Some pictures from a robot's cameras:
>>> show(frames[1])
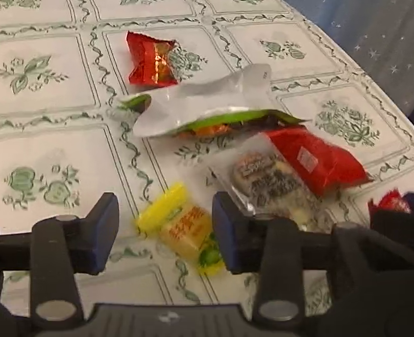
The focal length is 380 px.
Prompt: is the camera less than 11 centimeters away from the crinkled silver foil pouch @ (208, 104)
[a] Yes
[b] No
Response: [b]

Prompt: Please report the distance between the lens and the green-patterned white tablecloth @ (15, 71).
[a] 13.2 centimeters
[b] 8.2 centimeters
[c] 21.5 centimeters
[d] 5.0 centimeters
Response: [c]

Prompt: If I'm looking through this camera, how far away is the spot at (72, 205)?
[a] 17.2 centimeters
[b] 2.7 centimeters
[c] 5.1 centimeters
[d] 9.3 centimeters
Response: [a]

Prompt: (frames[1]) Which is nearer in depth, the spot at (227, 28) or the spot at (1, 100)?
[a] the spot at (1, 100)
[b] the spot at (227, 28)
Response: [a]

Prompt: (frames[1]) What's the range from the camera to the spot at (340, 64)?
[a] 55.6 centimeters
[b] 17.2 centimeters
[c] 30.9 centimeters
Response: [c]

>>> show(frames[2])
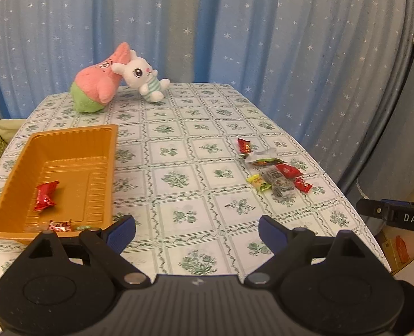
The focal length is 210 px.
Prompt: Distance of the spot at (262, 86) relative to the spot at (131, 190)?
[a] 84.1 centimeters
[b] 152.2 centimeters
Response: [a]

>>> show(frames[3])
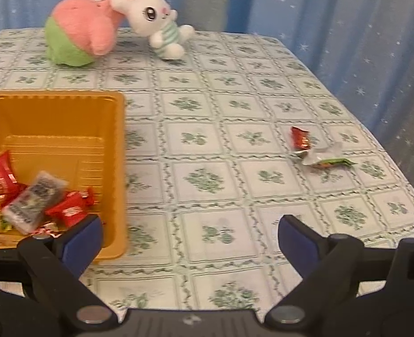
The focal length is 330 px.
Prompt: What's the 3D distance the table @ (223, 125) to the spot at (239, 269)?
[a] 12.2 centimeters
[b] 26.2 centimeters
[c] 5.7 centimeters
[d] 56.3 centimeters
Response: [b]

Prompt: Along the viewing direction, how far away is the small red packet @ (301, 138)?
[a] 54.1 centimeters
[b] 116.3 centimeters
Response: [a]

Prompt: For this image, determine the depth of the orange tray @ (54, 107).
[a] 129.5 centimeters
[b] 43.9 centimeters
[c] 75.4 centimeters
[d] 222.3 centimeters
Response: [b]

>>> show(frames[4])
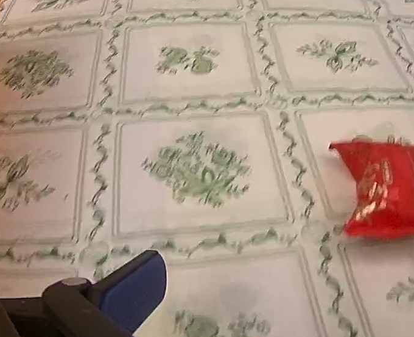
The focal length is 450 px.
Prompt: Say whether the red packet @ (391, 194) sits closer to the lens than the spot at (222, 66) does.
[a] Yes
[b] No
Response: [a]

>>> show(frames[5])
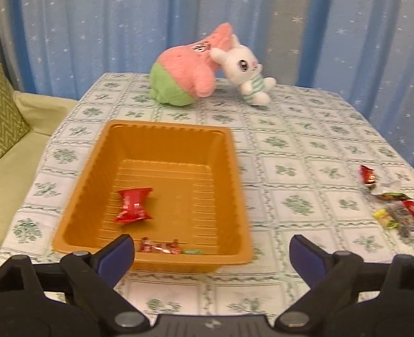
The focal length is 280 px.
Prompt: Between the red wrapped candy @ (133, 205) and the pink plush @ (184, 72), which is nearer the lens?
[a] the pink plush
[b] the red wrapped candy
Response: [b]

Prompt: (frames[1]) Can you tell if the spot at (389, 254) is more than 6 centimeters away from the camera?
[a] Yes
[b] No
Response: [a]

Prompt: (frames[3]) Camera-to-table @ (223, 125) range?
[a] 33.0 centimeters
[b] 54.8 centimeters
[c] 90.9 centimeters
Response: [b]

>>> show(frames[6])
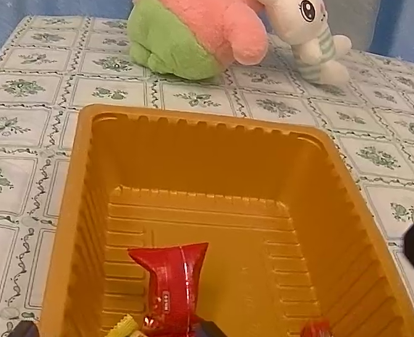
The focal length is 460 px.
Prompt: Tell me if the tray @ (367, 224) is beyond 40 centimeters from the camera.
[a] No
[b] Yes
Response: [a]

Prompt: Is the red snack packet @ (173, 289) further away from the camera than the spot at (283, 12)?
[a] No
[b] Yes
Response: [a]

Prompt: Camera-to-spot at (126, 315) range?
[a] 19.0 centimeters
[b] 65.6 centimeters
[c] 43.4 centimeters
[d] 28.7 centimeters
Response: [d]

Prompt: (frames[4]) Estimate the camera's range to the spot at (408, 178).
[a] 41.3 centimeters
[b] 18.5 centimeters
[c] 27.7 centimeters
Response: [b]

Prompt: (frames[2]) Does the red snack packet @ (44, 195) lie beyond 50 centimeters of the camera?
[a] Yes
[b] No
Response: [b]

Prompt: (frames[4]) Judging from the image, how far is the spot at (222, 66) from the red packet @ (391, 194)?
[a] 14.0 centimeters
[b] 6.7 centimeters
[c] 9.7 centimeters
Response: [a]

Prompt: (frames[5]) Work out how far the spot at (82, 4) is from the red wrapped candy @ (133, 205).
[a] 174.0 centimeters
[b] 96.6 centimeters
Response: [b]

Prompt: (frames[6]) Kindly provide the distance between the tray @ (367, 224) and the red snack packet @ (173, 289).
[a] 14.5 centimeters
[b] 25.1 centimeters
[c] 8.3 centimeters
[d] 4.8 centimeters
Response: [a]

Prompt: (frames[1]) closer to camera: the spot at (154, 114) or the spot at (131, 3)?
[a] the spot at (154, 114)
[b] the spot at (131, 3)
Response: [a]

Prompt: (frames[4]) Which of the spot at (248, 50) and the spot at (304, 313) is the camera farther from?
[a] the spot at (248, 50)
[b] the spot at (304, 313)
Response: [a]

